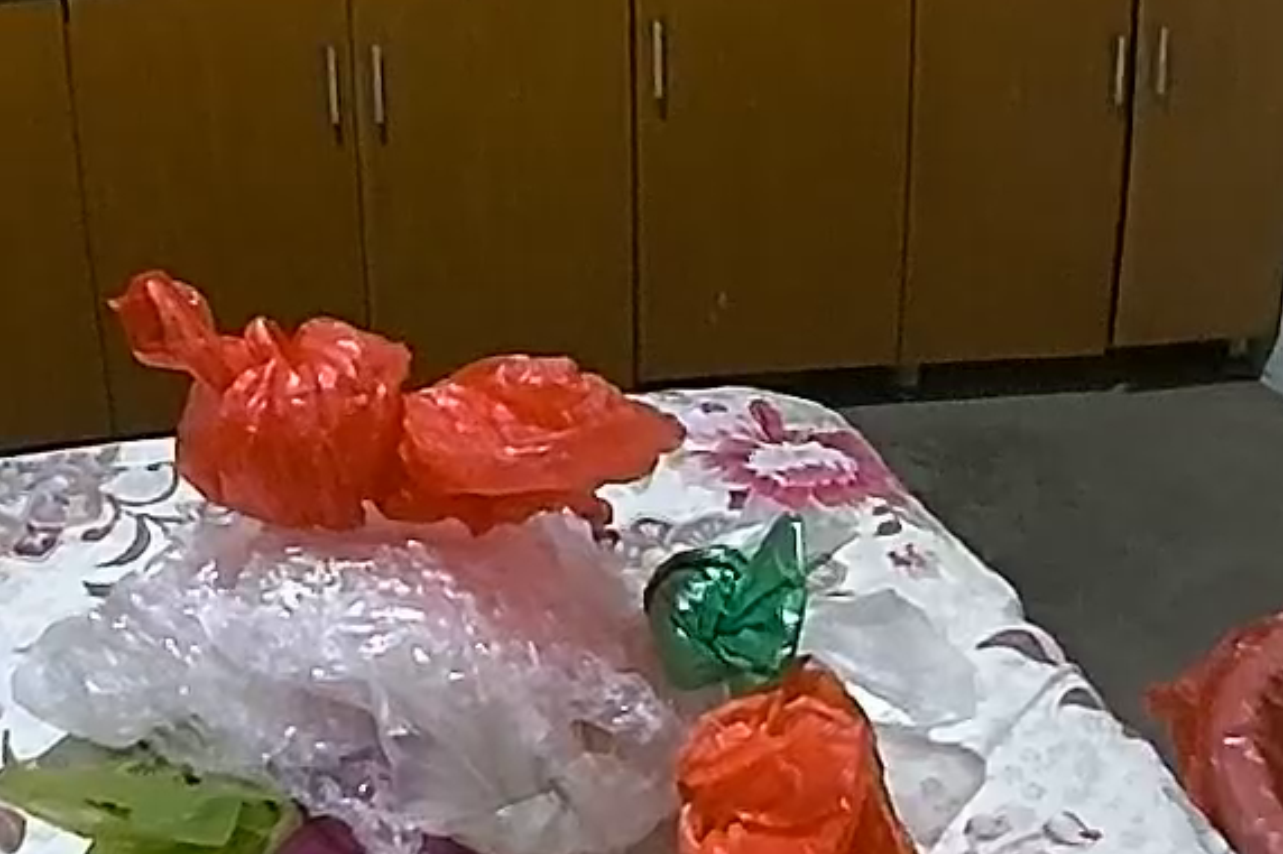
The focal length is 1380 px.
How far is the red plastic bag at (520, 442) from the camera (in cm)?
39.7
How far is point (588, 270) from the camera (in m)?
1.929
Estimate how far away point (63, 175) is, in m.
1.744
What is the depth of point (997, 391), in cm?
217.3
